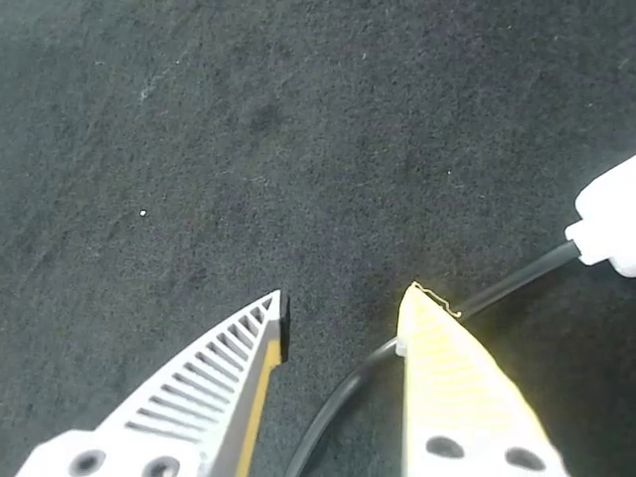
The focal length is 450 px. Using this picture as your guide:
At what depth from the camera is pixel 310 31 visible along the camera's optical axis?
17.3 centimetres

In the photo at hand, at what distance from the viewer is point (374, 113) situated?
0.528ft

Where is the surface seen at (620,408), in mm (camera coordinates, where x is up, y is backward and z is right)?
(-50, -127, 88)

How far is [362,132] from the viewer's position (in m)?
0.161

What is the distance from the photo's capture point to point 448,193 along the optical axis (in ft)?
0.490

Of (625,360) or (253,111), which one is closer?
(625,360)

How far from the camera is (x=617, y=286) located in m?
0.132

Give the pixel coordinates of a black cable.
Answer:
(517, 283)

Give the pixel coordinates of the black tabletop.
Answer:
(249, 149)

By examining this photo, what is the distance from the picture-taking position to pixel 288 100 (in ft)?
0.562

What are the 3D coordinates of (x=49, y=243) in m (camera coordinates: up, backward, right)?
(-0.005, -0.192, -0.109)

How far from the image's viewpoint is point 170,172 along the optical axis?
0.594 ft

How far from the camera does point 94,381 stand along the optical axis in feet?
0.576

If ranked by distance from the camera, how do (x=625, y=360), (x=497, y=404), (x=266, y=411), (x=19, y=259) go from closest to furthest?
(x=497, y=404), (x=625, y=360), (x=266, y=411), (x=19, y=259)

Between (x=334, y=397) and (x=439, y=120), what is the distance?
0.326ft

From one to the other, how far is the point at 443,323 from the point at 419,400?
0.085 ft

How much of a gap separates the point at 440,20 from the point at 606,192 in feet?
0.275

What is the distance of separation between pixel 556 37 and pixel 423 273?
89mm
